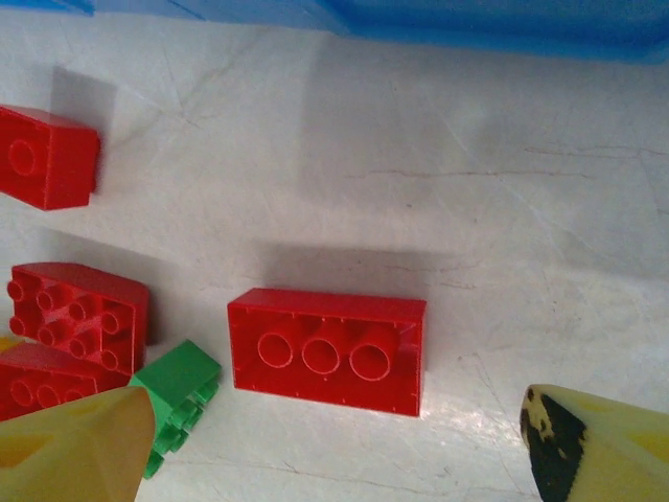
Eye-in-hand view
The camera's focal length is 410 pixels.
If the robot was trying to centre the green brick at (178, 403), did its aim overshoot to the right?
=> yes
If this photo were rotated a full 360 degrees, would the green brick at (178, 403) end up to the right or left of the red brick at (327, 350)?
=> left
